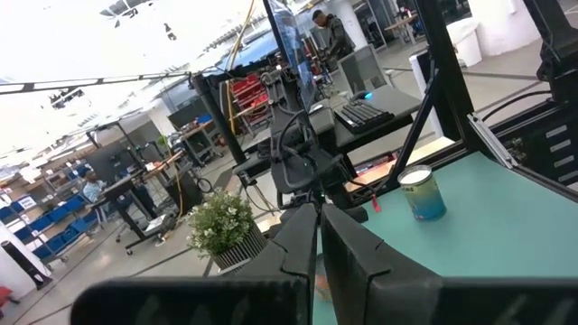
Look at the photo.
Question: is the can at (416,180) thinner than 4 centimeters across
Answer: No.

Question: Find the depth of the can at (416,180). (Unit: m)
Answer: 0.578

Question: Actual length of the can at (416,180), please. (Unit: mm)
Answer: 113

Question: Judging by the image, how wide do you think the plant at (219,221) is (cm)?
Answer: 15.0

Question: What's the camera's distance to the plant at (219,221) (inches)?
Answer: 26.0

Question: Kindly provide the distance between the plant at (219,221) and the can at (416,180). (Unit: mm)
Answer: 429

